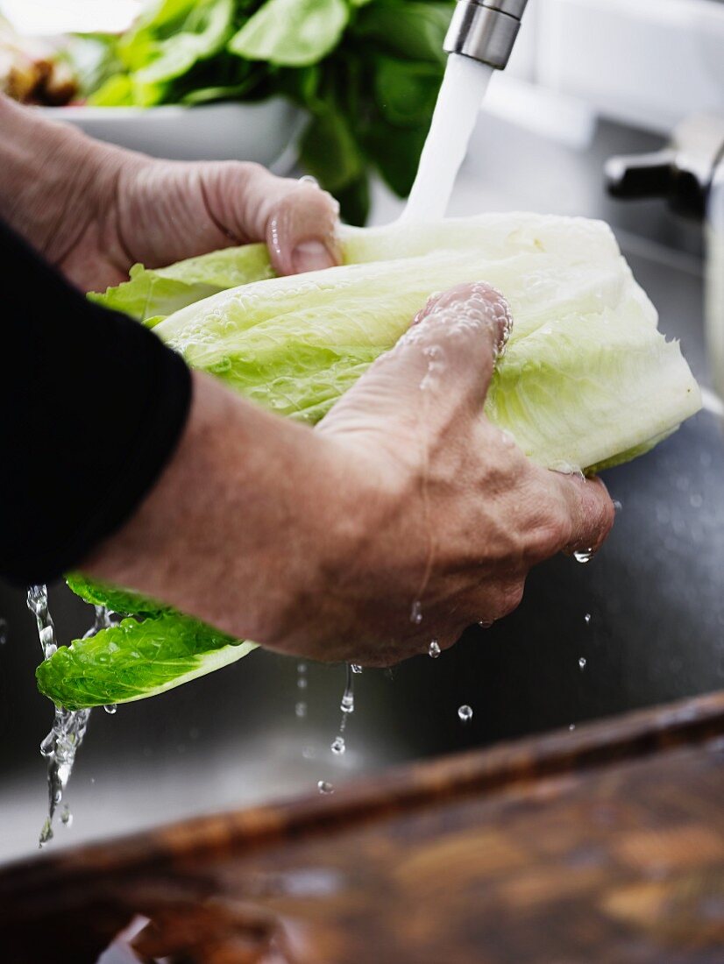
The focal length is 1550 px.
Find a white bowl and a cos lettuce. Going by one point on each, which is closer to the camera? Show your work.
White bowl: at (198, 131), depth: about 85.2 cm
Cos lettuce: at (352, 320), depth: about 56.3 cm
Depths: 56.3 < 85.2
Closer to the camera: cos lettuce
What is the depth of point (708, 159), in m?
0.797
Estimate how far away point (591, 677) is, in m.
0.705
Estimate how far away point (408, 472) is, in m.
0.483
